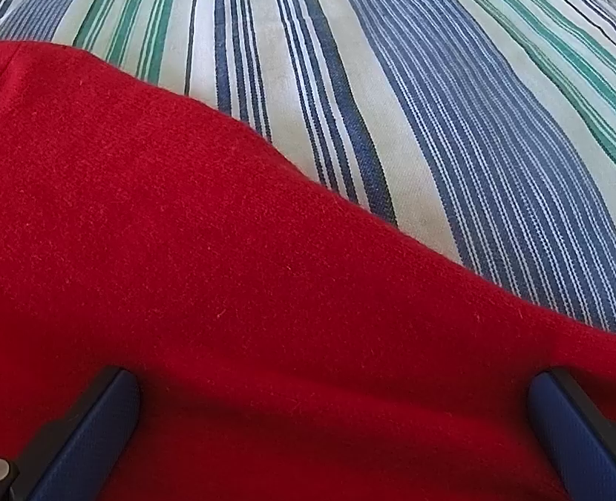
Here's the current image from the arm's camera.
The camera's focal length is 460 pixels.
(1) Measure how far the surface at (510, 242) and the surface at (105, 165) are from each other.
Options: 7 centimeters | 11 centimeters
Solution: 11 centimeters
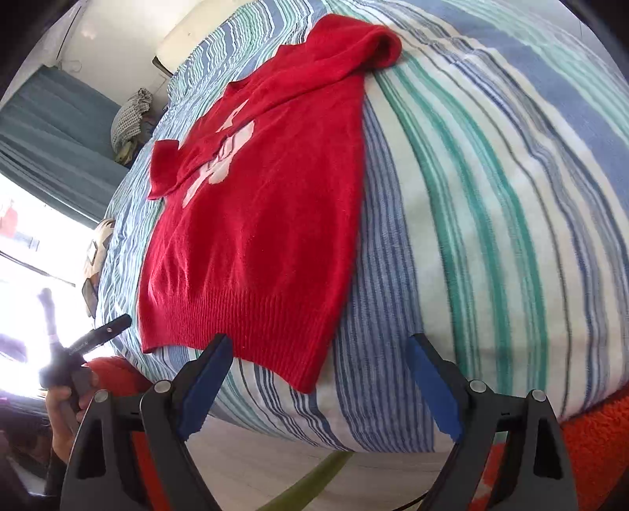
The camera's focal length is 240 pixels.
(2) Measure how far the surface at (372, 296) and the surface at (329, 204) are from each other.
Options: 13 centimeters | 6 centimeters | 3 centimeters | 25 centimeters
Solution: 6 centimeters
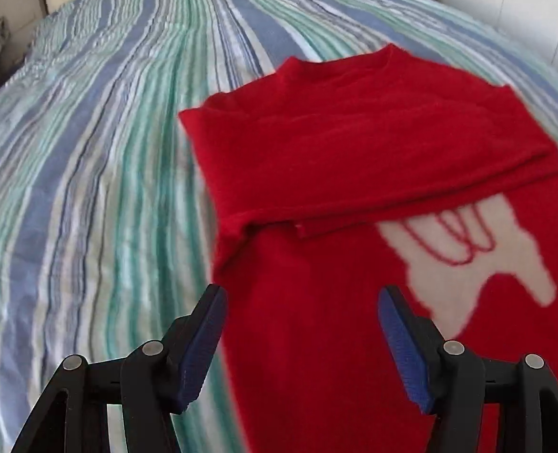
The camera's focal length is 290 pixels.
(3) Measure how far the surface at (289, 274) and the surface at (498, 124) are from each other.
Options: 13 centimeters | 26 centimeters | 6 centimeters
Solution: 26 centimeters
